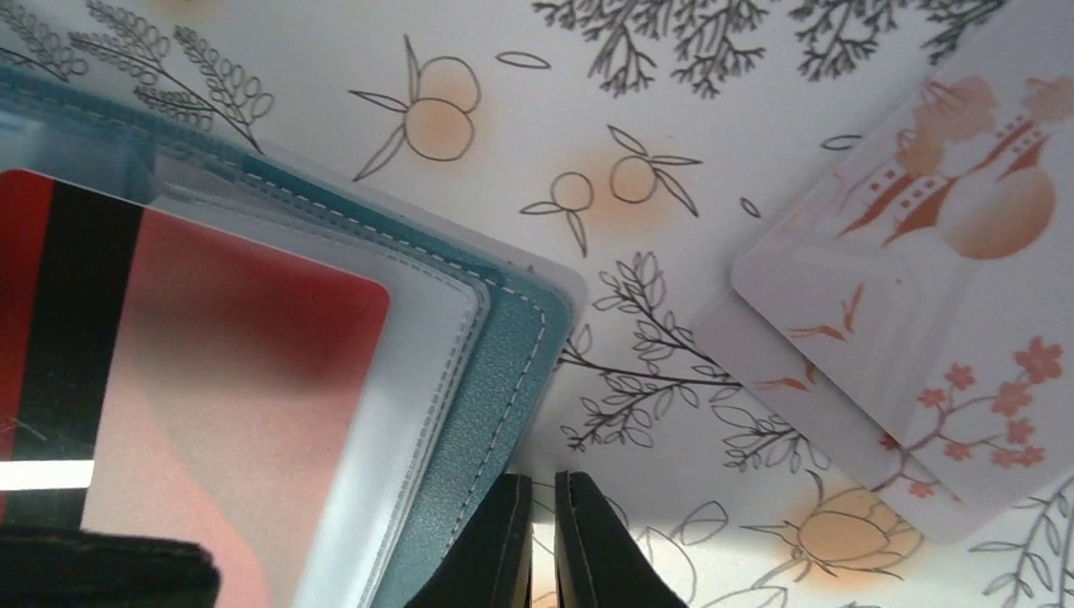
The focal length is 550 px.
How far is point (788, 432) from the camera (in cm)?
8.5
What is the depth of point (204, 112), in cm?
8.8
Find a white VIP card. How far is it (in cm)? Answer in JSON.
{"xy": [736, 336], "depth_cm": 8.2}
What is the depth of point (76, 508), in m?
0.092
